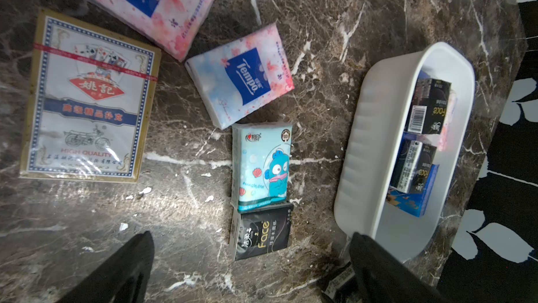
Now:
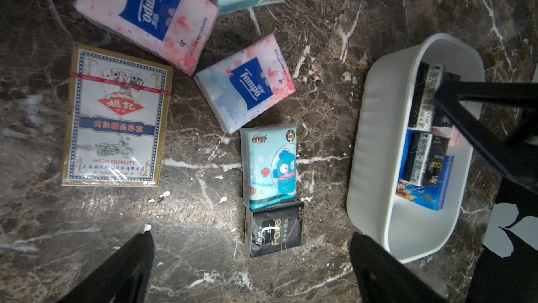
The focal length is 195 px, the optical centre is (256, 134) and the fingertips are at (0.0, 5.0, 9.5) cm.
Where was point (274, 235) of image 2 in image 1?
[261, 237]
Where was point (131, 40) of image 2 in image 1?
[113, 13]
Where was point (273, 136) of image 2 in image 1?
[268, 135]
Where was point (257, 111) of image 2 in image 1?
[253, 107]
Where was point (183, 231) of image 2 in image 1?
[164, 231]
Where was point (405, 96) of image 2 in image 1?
[403, 102]
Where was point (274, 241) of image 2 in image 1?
[261, 243]
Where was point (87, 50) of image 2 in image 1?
[57, 19]
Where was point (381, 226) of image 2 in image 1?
[368, 229]
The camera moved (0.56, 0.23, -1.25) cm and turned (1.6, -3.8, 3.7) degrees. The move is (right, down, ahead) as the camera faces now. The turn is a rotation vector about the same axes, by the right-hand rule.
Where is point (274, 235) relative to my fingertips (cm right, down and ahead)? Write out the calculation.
Match in image 1: (261, 237)
Lens distortion: small
With the camera's turn undone = (261, 237) rotated by (-1.6, 3.8, -3.7) degrees = (281, 244)
Parallax in y = 244 - 235 = 9 px, too small to triangulate
Depth by eye ≈ 20.0 cm
Right of the camera ≈ 1.9 cm
Down from the camera ≈ 9.7 cm
Offset = (right, down, depth) - fingertips = (1.9, 9.7, 20.0) - (0.0, 5.0, 9.5) = (1.9, 4.7, 10.5) cm
Between the fingers? no
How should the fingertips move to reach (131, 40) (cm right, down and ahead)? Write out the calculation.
Match in image 1: (113, 13)
Lens distortion: small
With the camera's turn undone = (113, 13) rotated by (-1.6, 3.8, -3.7) degrees = (127, 34)
Parallax in y = 34 - 40 = -6 px, too small to triangulate
Depth by eye ≈ 13.2 cm
Right of the camera ≈ -8.4 cm
Down from the camera ≈ -5.9 cm
Offset = (right, down, depth) - fingertips = (-8.4, -5.9, 13.2) - (0.0, 5.0, 9.5) = (-8.4, -10.9, 3.7) cm
Between the fingers? no
